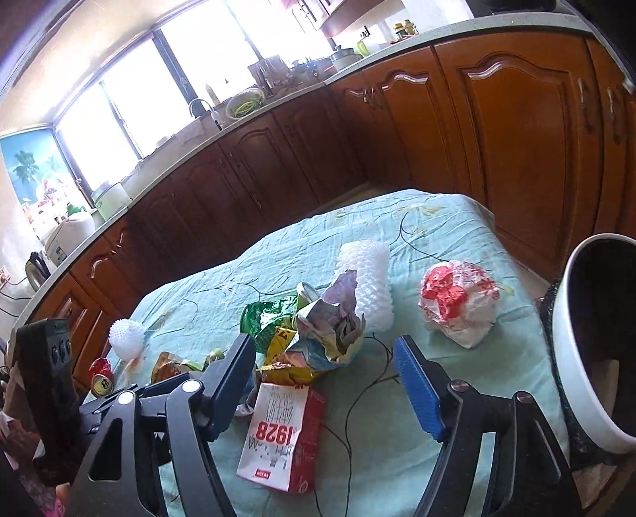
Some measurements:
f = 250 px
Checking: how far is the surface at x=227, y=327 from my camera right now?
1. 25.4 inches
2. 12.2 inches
2

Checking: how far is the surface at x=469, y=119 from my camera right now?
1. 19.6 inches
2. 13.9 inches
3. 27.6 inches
1

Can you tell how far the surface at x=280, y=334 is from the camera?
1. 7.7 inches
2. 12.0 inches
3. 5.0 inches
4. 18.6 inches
1

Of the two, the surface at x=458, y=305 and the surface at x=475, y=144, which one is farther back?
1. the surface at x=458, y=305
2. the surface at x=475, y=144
2

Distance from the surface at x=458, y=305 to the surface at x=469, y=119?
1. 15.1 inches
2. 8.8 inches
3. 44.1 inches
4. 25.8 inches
4

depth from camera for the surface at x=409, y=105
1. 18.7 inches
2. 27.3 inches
2

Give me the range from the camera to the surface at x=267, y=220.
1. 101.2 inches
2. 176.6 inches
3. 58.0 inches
3

